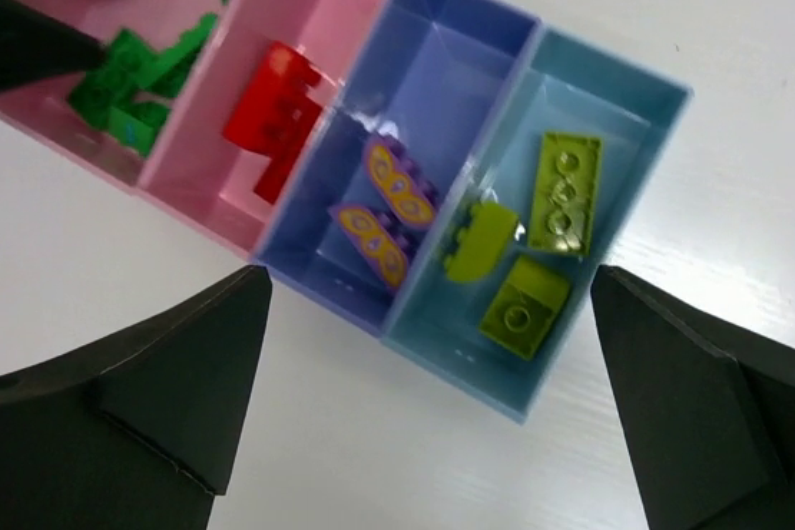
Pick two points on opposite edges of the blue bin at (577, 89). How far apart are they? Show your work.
Real span ≈ 16.6 cm
Edges: (449, 380), (613, 58)
Span in pixels = √((613 − 449)² + (380 − 58)²) = 361 px
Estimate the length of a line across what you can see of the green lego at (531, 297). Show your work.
Real span ≈ 4.7 cm
Edges: (503, 345), (548, 268)
Span in pixels = √((548 − 503)² + (345 − 268)²) = 89 px
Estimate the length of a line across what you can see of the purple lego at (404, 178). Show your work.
Real span ≈ 2.4 cm
Edges: (382, 195), (417, 169)
Span in pixels = √((417 − 382)² + (195 − 169)²) = 44 px
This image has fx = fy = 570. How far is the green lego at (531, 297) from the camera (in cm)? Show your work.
Depth = focal length × real span / span in pixels = 570 × 4.7 / 89 = 30.1 cm
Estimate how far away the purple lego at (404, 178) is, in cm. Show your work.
Depth = focal length × real span / span in pixels = 570 × 2.4 / 44 = 31.1 cm
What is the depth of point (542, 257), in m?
0.312
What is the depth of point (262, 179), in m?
0.325
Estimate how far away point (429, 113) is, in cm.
33.6
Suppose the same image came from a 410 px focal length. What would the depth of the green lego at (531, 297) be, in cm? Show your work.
Depth = focal length × real span / span in pixels = 410 × 4.7 / 89 = 21.7 cm
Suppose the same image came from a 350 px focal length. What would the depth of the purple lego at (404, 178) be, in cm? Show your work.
Depth = focal length × real span / span in pixels = 350 × 2.4 / 44 = 19.1 cm
